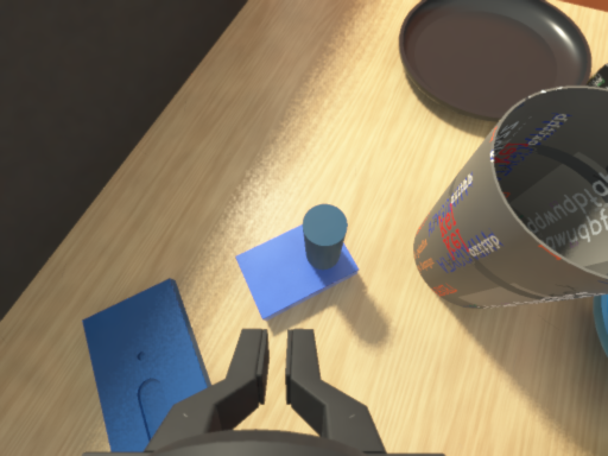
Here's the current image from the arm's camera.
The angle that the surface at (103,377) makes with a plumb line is 90 degrees.
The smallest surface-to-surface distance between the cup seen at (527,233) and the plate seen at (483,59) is 8 cm.
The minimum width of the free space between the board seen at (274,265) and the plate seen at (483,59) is 16 cm.
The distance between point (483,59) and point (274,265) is 31 cm.
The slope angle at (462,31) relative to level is 0 degrees.
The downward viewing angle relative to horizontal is 69 degrees.
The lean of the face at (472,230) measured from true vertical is 1 degree.
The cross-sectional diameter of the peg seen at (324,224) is 3 cm.
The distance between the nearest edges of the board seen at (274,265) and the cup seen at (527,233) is 5 cm.
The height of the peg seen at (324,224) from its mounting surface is 6 cm.
